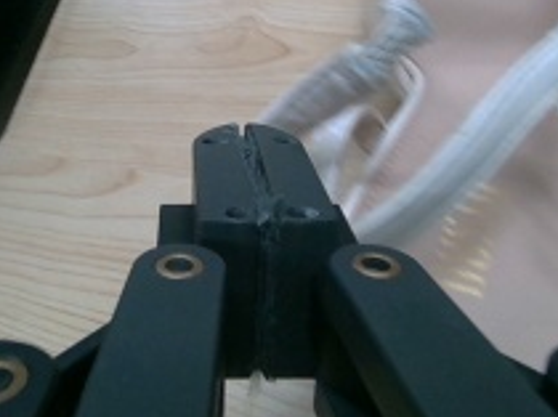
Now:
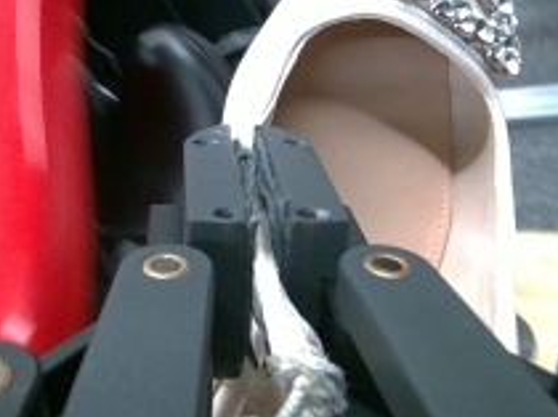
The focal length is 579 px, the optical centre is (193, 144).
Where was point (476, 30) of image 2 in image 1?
moved
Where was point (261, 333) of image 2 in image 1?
moved
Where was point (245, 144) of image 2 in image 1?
moved
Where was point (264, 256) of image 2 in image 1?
moved
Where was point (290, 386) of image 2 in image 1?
moved
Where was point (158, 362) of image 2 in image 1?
on the gripper
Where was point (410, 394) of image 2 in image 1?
on the gripper
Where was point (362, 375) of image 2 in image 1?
on the gripper
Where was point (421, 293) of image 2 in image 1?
on the gripper
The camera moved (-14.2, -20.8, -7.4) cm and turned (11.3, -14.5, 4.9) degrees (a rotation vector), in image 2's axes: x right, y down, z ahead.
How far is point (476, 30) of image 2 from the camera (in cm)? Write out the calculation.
Match in image 1: it moved, so can't triangulate
Estimated depth ≈ 14.9 cm
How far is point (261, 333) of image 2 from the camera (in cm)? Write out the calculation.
Match in image 1: it moved, so can't triangulate
Estimated depth ≈ 8.1 cm
